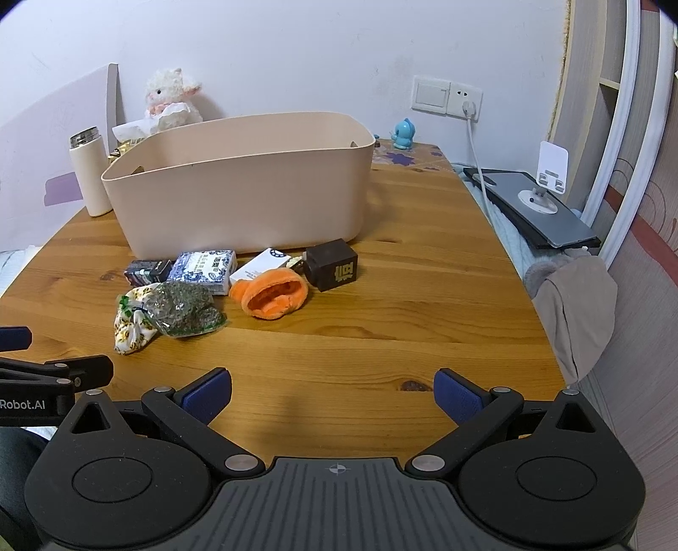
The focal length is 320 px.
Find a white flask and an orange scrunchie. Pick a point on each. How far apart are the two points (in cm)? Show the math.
White flask: pixel (88, 157), depth ≈ 35.2 cm
Orange scrunchie: pixel (279, 291), depth ≈ 27.8 cm
Offset across the image ≈ 41.2 cm
Depth offset = 35.2 - 27.8 = 7.4 cm
Straight-line distance = √(offset across the image² + depth offset²) = √(41.2² + 7.4²) = 41.9 cm
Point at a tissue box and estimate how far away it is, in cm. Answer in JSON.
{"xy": [208, 268], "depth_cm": 28.6}
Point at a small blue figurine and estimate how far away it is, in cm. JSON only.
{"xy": [403, 134], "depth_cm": 62.6}
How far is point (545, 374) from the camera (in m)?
0.232
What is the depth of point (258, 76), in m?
0.604
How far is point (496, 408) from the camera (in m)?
0.077
